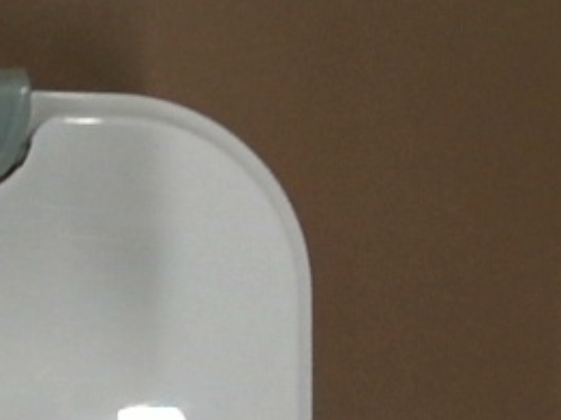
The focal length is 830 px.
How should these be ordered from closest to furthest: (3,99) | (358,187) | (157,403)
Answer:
(3,99), (157,403), (358,187)

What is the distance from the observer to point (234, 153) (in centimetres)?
24.8

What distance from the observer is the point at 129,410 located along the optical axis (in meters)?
0.237

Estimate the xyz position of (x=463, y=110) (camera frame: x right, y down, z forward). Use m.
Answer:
(0.093, -0.050, 0.452)

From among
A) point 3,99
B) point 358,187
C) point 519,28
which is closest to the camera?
point 3,99

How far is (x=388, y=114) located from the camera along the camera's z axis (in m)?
0.436

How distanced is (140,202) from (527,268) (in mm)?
288

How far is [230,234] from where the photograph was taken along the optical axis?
0.246 m

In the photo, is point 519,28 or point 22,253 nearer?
point 22,253

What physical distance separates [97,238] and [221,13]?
0.200 m

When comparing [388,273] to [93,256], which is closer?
[93,256]

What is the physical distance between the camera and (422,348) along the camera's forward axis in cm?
44.1

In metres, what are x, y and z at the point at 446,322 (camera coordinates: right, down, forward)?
(0.087, 0.060, 0.446)

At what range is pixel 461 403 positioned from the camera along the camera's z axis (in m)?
0.449

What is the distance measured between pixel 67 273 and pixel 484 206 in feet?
0.922

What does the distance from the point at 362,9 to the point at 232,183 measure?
0.213 m

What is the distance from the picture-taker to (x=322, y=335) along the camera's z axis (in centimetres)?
42.0

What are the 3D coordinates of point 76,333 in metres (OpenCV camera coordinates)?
(-0.059, 0.035, 0.231)

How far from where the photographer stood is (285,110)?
0.416m

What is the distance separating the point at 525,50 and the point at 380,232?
0.126m

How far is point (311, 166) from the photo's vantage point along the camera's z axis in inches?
16.54

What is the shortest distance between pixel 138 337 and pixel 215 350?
0.024m

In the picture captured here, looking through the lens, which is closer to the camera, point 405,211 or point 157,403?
point 157,403
